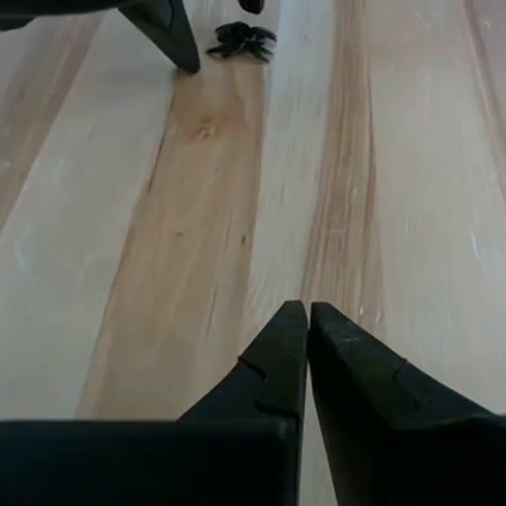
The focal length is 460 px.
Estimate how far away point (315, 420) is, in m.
0.13
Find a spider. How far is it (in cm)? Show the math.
Location: (242, 40)
Edge pixels: (217, 38), (273, 44)
Span in pixels = sqrt((273 - 217)^2 + (44 - 38)^2) = 56 px
Actual span ≈ 2.7 cm
Depth = focal length * actual span / span in pixels = 460 * 2.7 / 56 = 22.2 cm
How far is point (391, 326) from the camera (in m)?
0.14
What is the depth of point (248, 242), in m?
0.16
